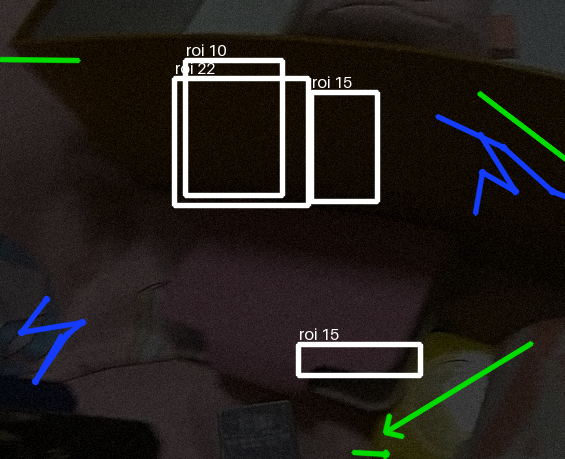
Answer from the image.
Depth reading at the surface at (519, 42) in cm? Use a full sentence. The image puts the surface at (519, 42) at a depth of 28.3 centimetres.
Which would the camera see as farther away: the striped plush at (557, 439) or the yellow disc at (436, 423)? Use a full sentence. Depth comparison of the striped plush at (557, 439) and the yellow disc at (436, 423): the farther is the yellow disc.
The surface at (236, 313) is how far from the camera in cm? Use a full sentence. The camera is separated from the surface at (236, 313) by 21.8 centimetres.
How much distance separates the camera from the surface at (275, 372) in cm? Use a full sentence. From where the picture was taken, the surface at (275, 372) is about 20.2 centimetres away.
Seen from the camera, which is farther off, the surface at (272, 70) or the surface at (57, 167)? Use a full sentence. Comparing the surface at (57, 167) and the surface at (272, 70), the more distant object is the surface at (57, 167).
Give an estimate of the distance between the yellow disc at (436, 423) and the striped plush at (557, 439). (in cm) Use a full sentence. The yellow disc at (436, 423) and the striped plush at (557, 439) sit about 6.2 centimetres from each other.
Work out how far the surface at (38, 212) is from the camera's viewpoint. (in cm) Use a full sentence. The camera is separated from the surface at (38, 212) by 26.7 centimetres.
